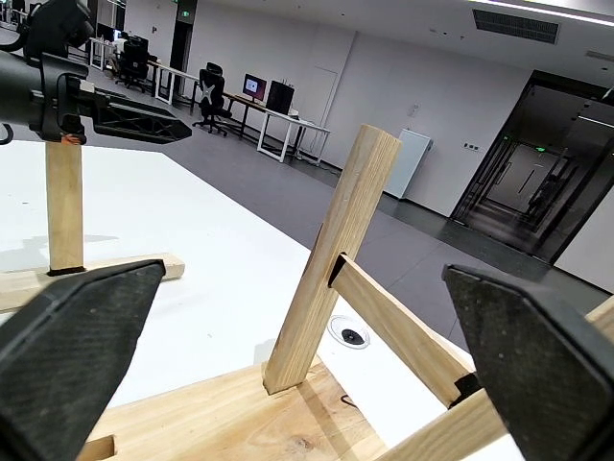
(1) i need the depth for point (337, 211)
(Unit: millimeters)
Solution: Roughly 208 mm
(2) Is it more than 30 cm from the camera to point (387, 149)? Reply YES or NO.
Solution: NO
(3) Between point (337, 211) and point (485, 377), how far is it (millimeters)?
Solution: Roughly 147 mm
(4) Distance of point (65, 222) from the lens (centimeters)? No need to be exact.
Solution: Roughly 27 cm
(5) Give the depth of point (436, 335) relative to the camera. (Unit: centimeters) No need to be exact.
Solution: Roughly 17 cm
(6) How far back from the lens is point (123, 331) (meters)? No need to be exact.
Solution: Roughly 0.07 m
